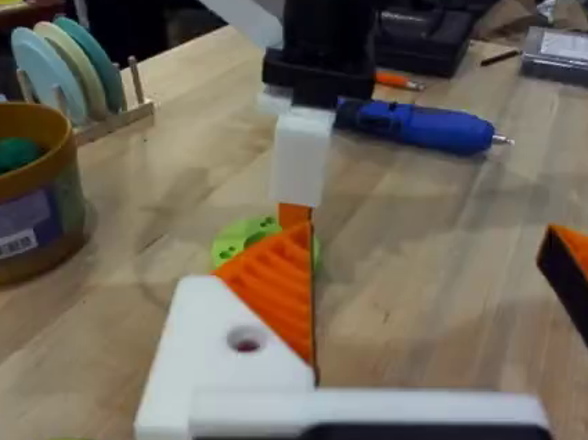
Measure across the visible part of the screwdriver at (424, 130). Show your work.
Actual size: about 4.6 cm
Edge pixels: (421, 147), (429, 108)
Size in pixels = sqrt((429 - 421)^2 + (147 - 108)^2) = 40 px
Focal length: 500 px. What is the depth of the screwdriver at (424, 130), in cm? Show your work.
Depth = focal length * actual size / size in pixels = 500 * 4.6 / 40 = 57.5 cm
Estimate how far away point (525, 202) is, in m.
0.509
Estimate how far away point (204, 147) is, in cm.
58.7
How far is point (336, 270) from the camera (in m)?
0.421
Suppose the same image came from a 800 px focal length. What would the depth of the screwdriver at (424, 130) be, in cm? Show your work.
Depth = focal length * actual size / size in pixels = 800 * 4.6 / 40 = 92.0 cm
